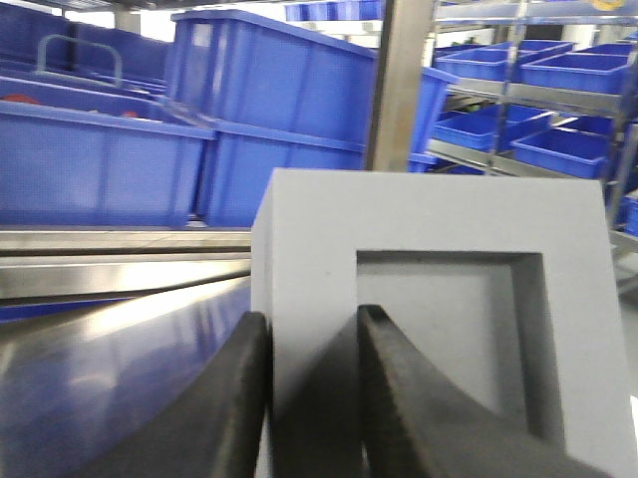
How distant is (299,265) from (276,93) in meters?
0.70

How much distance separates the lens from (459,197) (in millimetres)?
122

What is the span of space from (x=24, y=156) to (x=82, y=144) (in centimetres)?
6.8

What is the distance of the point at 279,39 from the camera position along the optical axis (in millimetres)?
744

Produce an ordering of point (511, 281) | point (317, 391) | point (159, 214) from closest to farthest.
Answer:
1. point (317, 391)
2. point (511, 281)
3. point (159, 214)

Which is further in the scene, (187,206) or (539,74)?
(539,74)

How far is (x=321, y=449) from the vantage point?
0.11 meters

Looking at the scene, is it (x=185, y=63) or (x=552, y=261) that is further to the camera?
(x=185, y=63)

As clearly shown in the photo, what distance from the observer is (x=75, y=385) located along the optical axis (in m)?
0.48

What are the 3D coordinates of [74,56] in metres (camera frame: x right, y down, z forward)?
(-0.580, -0.403, 1.225)

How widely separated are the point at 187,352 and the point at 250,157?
34.2 cm

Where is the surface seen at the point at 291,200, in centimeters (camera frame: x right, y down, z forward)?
(-0.4, -0.4, 11.4)

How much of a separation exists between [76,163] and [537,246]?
64.3 cm

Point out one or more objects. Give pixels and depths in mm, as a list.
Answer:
- tall blue bin (270, 90): 767 mm

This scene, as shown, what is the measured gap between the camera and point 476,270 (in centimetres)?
13.2

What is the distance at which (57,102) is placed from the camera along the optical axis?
838 mm

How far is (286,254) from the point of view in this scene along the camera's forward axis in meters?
0.11

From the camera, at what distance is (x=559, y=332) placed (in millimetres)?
121
